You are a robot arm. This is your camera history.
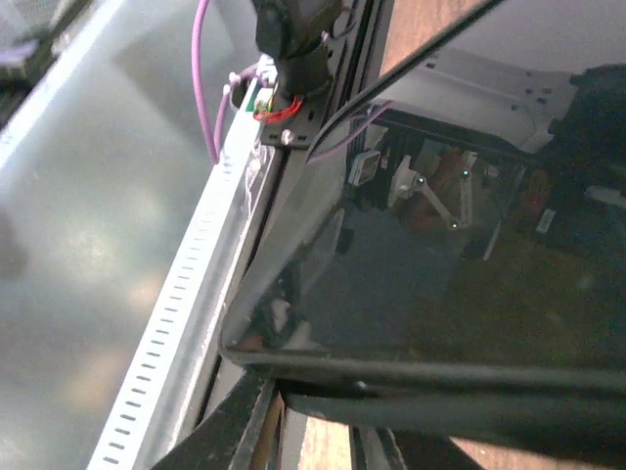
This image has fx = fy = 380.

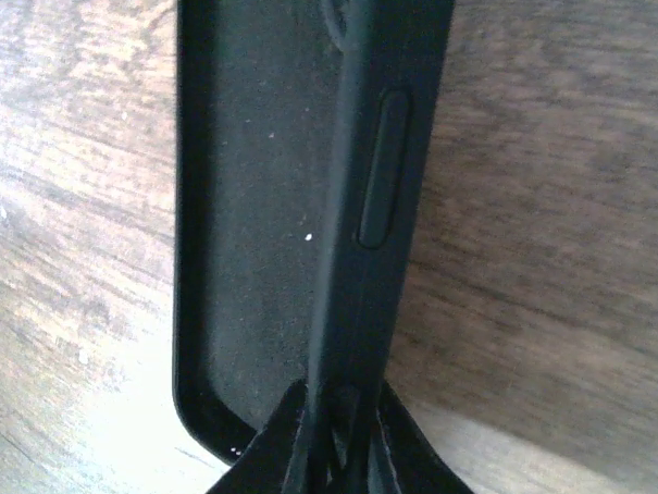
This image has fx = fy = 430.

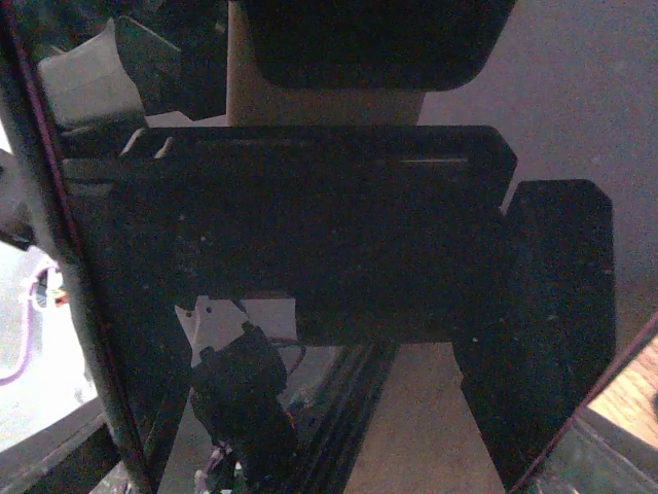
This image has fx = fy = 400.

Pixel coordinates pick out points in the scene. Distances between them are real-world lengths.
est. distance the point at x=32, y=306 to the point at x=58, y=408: 0.160 metres
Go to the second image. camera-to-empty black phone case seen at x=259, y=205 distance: 0.107 metres
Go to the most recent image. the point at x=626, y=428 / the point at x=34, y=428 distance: 0.496 metres
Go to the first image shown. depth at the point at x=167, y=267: 0.397 metres
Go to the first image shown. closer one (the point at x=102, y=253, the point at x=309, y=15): the point at x=309, y=15
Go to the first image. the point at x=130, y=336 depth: 0.367 metres
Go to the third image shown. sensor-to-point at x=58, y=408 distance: 0.394 metres
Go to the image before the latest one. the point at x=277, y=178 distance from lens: 0.103 metres
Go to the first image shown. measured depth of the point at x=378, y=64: 0.486 metres
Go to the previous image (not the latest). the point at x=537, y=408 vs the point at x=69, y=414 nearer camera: the point at x=537, y=408
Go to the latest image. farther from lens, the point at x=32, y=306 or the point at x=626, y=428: the point at x=32, y=306
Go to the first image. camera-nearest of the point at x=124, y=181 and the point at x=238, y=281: the point at x=238, y=281
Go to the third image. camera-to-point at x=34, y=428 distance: 0.395 metres
